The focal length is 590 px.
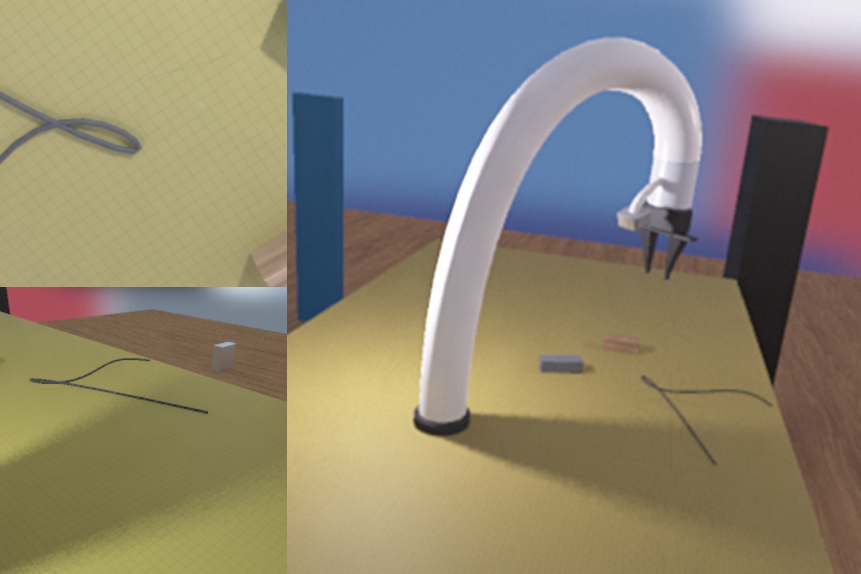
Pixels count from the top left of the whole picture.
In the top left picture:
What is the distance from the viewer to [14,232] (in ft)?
1.245

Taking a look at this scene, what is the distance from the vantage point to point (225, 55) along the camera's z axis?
1.143 feet

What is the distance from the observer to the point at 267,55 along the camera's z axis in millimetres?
352

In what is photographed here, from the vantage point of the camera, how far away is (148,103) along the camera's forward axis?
1.164ft

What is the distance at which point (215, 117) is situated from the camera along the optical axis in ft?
1.194
